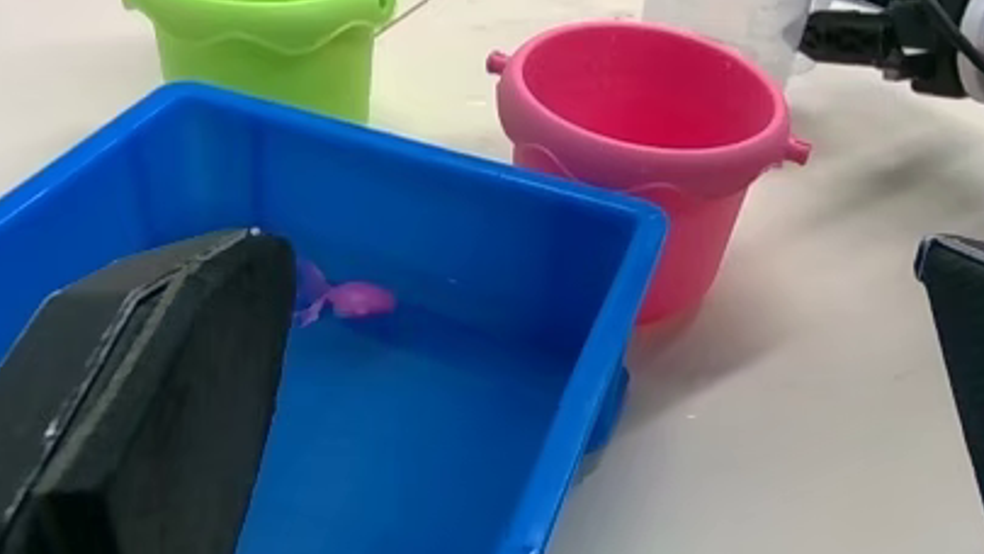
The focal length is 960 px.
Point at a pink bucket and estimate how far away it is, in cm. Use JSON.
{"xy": [649, 112], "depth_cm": 44.2}
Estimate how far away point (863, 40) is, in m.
0.505
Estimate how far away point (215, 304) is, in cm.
7.6
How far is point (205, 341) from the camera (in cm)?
7.4
